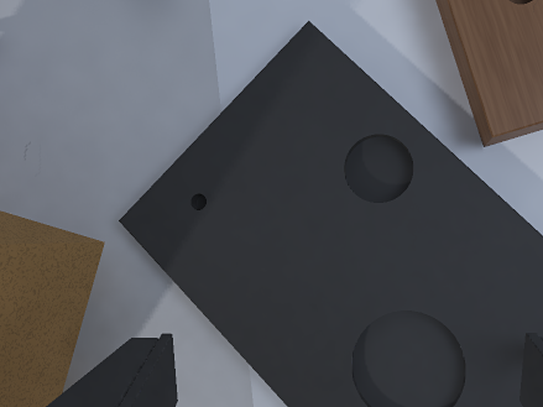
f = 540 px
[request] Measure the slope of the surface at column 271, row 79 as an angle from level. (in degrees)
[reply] 0
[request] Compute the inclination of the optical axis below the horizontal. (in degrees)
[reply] 75
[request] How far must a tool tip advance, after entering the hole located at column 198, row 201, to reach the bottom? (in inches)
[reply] 0.2
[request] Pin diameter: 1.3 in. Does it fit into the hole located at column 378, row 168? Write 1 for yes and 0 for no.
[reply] 0
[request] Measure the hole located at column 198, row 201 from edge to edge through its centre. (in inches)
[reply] 0.2
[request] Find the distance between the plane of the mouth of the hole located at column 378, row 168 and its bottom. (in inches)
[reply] 0.2
